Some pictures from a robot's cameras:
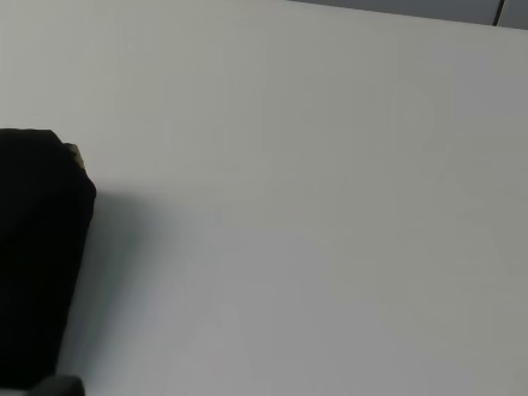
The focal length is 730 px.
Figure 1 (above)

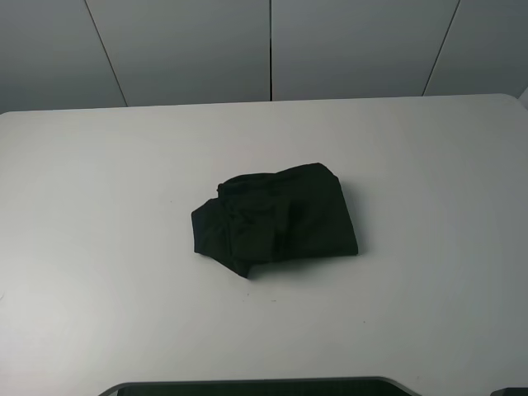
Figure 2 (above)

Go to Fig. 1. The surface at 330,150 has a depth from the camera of 530 millimeters.
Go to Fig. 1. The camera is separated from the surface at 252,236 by 472 millimeters.
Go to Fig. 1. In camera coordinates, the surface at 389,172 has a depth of 519 millimeters.
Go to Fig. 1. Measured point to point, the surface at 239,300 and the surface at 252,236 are 50 millimeters apart.
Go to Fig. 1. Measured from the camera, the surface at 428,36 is 638 millimeters away.
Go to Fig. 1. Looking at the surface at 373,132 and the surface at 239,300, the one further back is the surface at 373,132.
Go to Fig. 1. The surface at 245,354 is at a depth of 415 millimeters.
